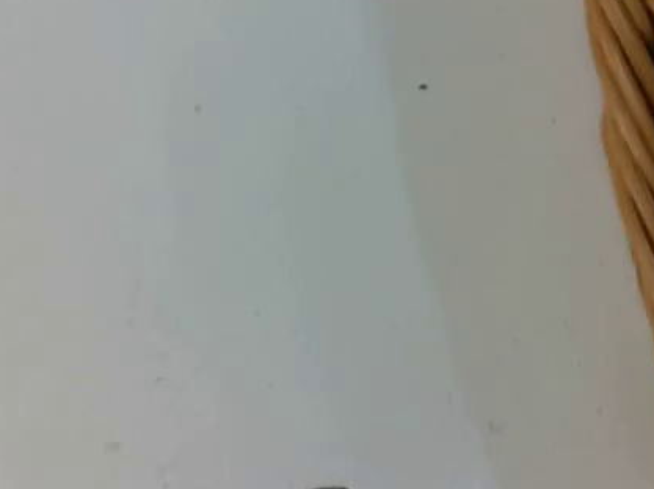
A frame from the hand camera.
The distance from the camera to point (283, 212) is 223 mm.
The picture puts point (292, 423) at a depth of 222 mm.
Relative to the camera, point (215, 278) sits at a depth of 222 mm.
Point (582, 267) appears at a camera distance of 228 mm.
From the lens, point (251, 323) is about 222 mm away.
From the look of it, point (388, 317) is 224 mm from the camera.
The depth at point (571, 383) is 226 mm.
